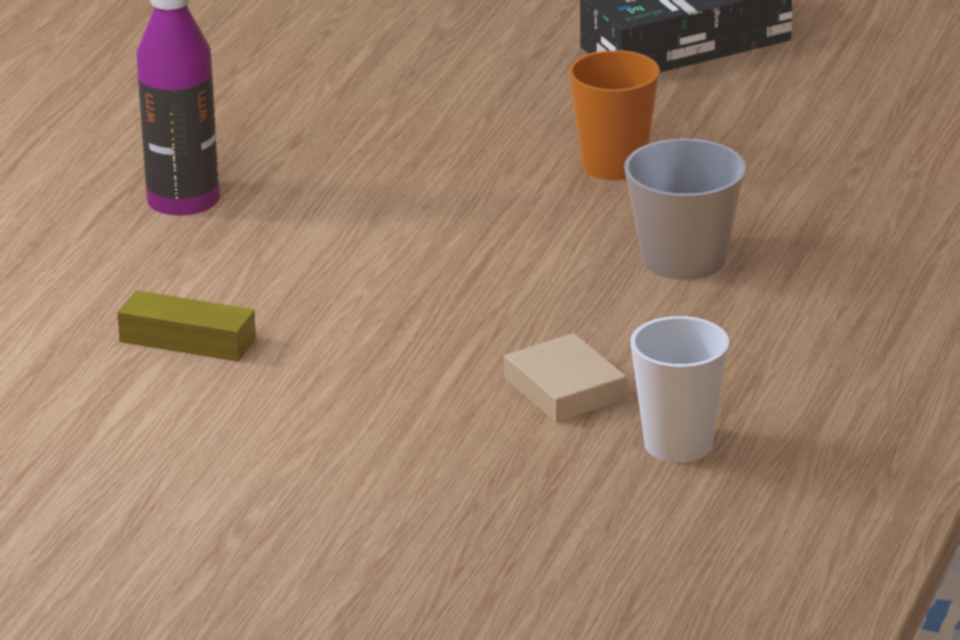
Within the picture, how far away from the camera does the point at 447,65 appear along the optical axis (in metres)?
3.20

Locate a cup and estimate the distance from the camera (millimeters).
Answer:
[684, 205], 2830 millimeters

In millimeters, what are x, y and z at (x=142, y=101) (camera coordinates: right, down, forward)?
(-262, -170, 2944)

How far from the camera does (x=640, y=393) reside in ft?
8.66

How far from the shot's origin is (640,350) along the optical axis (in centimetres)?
265.0

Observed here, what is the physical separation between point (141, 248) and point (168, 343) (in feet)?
0.52

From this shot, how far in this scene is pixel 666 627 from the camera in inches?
97.74

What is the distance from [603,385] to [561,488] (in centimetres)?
11.2

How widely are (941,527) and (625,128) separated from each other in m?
0.54

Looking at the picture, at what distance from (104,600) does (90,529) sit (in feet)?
0.29

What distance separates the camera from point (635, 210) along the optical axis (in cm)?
286.5

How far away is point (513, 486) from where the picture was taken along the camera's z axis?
2.63 m

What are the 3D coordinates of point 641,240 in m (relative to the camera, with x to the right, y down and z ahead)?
(0.123, -0.060, 2.879)

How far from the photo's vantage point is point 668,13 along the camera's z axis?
3.16 meters

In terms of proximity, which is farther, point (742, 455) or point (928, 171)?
point (928, 171)

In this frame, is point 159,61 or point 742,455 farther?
point 159,61

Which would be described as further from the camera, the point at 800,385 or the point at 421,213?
the point at 421,213

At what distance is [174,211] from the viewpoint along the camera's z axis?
117.19 inches
